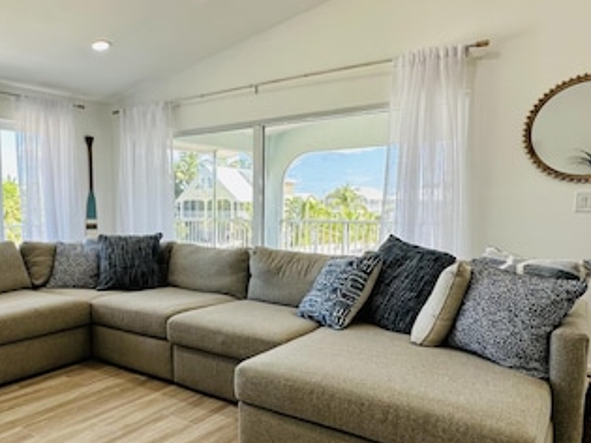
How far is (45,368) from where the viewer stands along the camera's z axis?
9.57ft

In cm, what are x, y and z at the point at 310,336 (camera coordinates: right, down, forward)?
(5, 57, 242)

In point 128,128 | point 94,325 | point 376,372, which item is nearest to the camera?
point 376,372

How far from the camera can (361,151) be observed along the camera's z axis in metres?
4.44

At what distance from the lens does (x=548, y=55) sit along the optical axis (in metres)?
3.33

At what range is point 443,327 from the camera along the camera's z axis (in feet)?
7.69

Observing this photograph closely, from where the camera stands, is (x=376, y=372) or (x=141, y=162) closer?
(x=376, y=372)

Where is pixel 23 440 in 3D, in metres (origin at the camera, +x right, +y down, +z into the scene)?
(-1.29, 1.04, 2.06)

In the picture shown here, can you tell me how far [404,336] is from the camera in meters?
2.49

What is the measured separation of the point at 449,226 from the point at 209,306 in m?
1.64

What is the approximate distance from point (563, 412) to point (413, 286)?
812mm

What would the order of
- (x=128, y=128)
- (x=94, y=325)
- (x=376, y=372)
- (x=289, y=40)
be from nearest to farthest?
(x=376, y=372), (x=94, y=325), (x=289, y=40), (x=128, y=128)

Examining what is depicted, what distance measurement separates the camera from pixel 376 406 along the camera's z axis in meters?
1.76

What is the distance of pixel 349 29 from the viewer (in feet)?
12.7

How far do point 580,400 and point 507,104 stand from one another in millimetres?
1980

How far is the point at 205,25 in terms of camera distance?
3827 mm

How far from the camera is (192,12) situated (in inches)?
141

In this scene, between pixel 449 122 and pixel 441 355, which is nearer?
pixel 441 355

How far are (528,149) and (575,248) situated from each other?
0.65 m

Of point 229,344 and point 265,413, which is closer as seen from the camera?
point 265,413

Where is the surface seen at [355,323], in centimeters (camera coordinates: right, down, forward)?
(29, 55, 270)

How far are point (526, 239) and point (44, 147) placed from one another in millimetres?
3950

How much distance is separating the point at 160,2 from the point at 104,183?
91.3 inches
